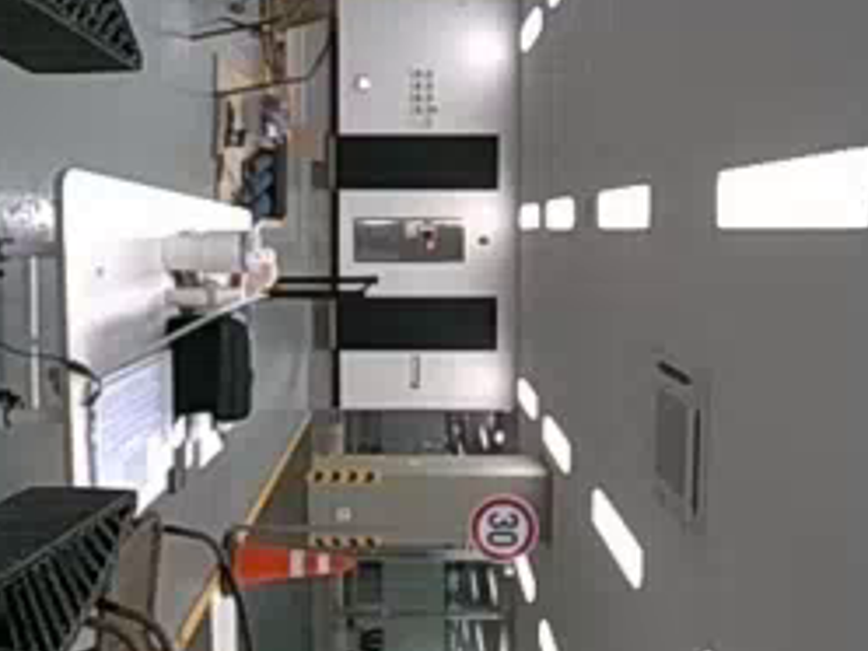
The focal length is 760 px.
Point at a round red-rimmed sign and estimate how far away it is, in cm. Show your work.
Pixel: (502, 530)
Opposite edges: (470, 528), (537, 528)
Span in pixels = 537 - 470 = 67 px
Real span ~ 46.0 cm
Depth = focal length * real span / span in pixels = 760 * 46.0 / 67 = 521.8 cm
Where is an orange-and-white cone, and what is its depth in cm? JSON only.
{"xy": [281, 565], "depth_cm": 473.0}
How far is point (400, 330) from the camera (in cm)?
819.4
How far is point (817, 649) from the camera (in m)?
2.774
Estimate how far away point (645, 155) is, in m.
4.704
